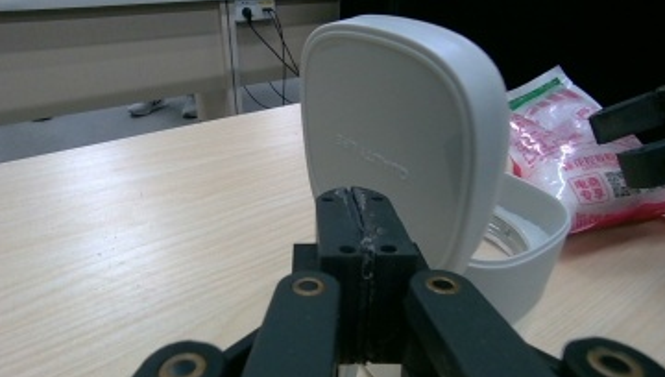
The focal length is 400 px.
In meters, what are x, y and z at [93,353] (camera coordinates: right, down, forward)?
(-0.135, 0.093, 0.218)

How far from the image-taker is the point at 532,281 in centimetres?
15.4

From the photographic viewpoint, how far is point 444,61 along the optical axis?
8.9cm

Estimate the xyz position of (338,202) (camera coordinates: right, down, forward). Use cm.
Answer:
(0.2, 0.4, 10.7)

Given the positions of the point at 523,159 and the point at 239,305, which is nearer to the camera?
the point at 239,305

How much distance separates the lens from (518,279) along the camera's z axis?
147 mm

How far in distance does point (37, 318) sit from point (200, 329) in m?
0.10

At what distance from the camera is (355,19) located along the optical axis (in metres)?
0.11

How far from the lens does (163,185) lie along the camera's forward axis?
37.8 centimetres

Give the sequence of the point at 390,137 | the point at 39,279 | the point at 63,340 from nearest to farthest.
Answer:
the point at 390,137
the point at 63,340
the point at 39,279

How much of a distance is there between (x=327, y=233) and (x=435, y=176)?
0.04 m

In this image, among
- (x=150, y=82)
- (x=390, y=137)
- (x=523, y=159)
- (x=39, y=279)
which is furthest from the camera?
(x=150, y=82)

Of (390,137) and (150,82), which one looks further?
(150,82)

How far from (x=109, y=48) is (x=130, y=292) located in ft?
4.68

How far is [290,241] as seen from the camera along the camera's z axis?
0.31 meters

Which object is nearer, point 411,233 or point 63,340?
point 411,233

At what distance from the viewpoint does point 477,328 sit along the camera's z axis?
0.06 m

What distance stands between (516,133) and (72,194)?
16.43 inches

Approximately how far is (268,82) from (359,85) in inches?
69.99

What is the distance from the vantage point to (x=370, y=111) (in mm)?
116

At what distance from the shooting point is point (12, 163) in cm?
40.9

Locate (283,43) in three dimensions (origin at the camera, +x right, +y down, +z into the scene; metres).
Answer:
(-0.213, -0.627, 1.732)
